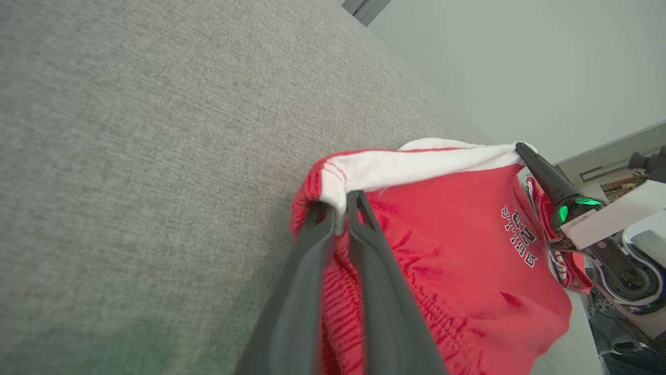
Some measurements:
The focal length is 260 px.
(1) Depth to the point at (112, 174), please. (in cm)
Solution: 8.1
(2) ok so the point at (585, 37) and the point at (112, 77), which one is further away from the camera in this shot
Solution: point at (585, 37)
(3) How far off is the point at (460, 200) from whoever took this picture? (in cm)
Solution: 20.1
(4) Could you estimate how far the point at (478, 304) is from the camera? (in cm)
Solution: 15.3
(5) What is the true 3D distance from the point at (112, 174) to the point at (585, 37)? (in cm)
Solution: 91.2
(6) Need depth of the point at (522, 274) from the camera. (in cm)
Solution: 21.2
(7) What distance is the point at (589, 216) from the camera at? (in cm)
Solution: 20.6
